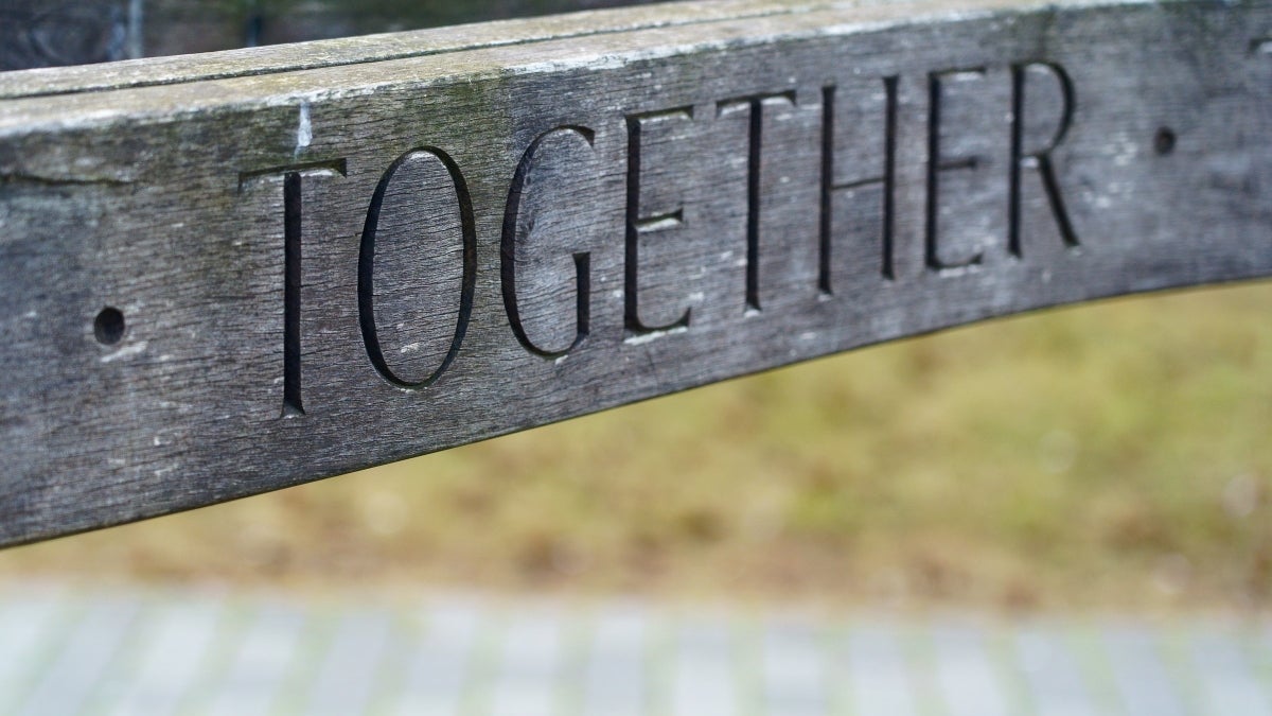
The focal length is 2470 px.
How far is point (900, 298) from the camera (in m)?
0.79
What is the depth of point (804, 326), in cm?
77.4
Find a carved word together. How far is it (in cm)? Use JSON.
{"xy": [838, 176], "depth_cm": 77.4}
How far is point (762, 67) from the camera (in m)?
0.75
